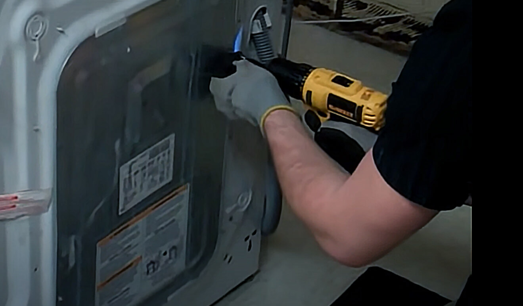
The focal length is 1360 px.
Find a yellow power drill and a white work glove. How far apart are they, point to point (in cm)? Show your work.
Yellow power drill: pixel (330, 93), depth ≈ 208.1 cm
White work glove: pixel (249, 94), depth ≈ 211.1 cm
Gap in the image plane ≈ 12.4 cm
Depth gap = 211.1 - 208.1 = 3.0 cm
Distance = √(gap in the image plane² + depth gap²) = √(12.4² + 3.0²) = 12.8 cm
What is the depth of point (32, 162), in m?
1.896
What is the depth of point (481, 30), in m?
1.514
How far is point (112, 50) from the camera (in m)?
1.943
